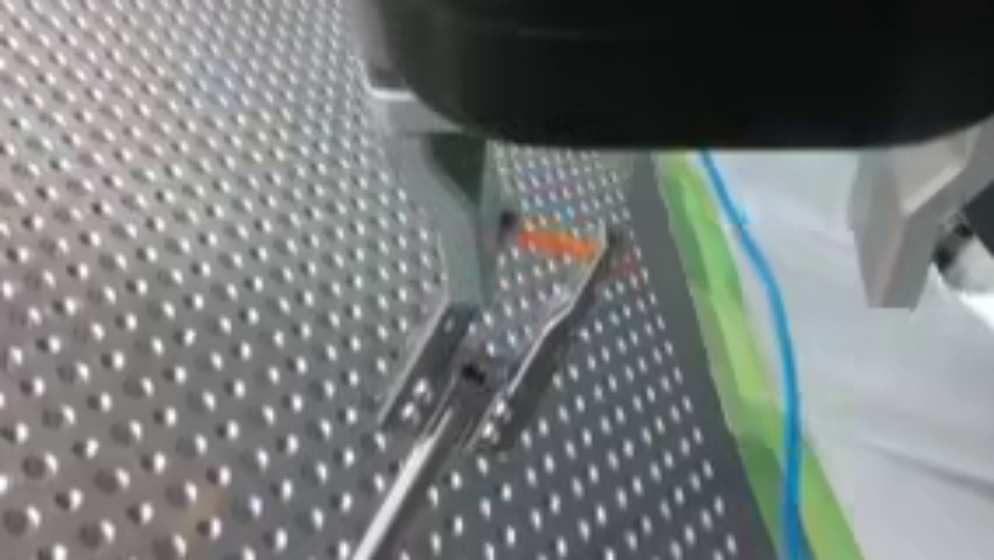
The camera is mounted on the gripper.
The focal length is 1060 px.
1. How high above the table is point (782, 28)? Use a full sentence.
Measured up from the table, point (782, 28) is at 24.8 cm.
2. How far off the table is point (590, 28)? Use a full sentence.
Point (590, 28) is 24.1 cm above the table.
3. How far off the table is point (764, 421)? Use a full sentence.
Relative to the table, the height of point (764, 421) is 0.0 cm.
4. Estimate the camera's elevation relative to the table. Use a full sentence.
The camera is 26.7 cm above the table.
